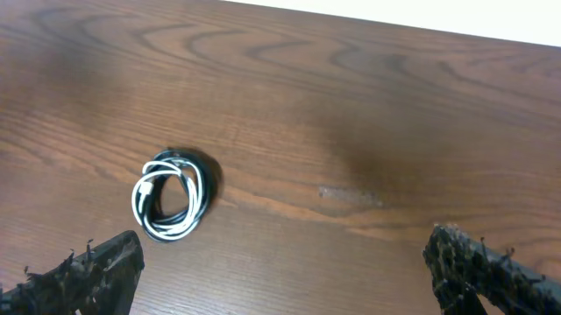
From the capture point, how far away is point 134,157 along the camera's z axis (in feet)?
1.30

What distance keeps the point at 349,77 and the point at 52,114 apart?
0.45m

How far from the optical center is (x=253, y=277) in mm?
335

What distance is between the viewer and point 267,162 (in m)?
0.39

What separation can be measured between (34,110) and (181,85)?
0.23 metres

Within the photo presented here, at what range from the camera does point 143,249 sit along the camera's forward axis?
35.1 cm

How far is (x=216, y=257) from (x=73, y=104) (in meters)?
0.33

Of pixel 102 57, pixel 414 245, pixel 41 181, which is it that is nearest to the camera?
pixel 414 245

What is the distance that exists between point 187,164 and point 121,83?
0.19 meters

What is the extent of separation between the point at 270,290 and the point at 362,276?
0.356 feet

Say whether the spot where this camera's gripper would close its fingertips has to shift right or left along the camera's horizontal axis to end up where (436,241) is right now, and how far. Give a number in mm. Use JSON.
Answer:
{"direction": "right", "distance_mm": 51}

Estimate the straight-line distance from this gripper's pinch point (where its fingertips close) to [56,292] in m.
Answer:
0.06

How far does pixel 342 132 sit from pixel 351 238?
0.14m

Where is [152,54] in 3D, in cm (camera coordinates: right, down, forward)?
(-20.4, -16.6, 46.1)

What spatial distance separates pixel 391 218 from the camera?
13.95 inches

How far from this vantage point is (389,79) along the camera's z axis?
1.408 ft

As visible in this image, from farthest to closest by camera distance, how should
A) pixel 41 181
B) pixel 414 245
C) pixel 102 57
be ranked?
pixel 102 57
pixel 41 181
pixel 414 245

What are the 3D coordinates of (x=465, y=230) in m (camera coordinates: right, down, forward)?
(0.231, 0.091, 0.346)

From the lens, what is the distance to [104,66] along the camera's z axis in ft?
1.50

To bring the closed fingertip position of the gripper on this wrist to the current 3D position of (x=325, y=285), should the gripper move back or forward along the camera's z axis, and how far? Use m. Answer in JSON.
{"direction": "forward", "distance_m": 0.235}

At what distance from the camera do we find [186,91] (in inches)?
17.06

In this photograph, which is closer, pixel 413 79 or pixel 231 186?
pixel 231 186

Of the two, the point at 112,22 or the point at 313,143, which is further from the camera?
the point at 112,22

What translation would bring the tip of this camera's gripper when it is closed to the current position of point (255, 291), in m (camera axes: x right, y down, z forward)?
(-0.026, 0.123, 0.235)

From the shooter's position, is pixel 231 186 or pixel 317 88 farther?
pixel 317 88

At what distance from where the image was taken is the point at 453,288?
8.3 centimetres

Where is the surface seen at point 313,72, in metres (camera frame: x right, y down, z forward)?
(0.055, -0.130, 0.438)
